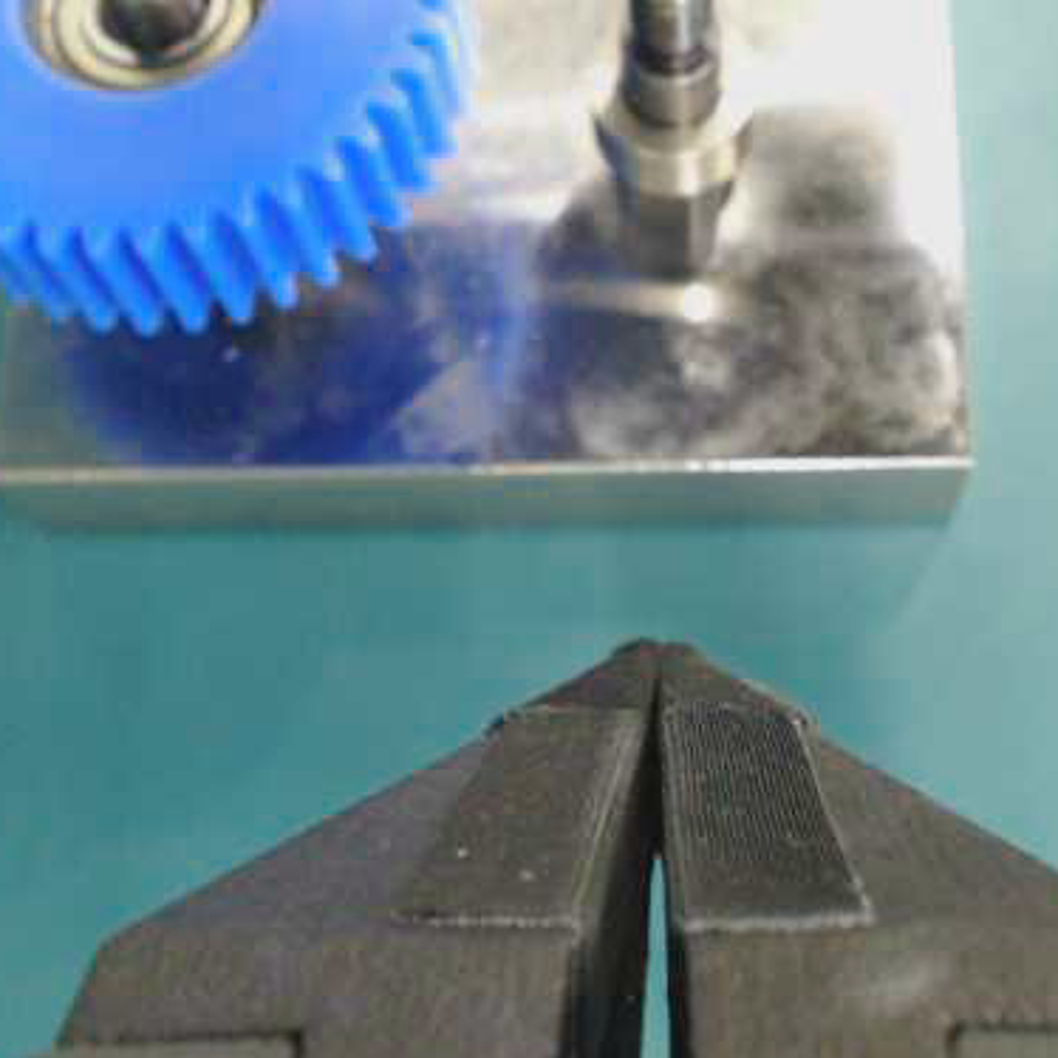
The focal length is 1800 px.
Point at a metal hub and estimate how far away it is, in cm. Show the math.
Pixel: (128, 24)
Edge pixels: (29, 22), (253, 22)
Apparent span = 253 - 29 = 224 px
Actual span: about 3.0 cm
Distance from the camera = focal length * actual span / apparent span = 1800 * 3.0 / 224 = 24.1 cm
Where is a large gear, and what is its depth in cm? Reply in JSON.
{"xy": [142, 207], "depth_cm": 22.6}
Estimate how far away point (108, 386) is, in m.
0.276
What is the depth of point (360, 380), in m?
0.276
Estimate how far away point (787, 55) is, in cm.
29.3
